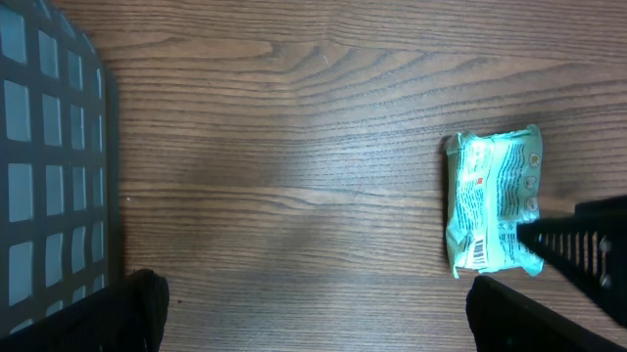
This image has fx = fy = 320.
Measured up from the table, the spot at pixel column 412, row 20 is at 0.0 inches.
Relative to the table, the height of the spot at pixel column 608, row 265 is 3.8 inches.
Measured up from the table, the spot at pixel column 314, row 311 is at 0.0 inches.
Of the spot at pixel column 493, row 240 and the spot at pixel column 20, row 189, the spot at pixel column 20, row 189 is higher.
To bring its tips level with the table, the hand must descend 6.8 inches.
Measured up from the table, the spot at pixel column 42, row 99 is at 4.1 inches.
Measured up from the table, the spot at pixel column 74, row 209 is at 3.2 inches.
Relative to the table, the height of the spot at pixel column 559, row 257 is 2.7 inches.
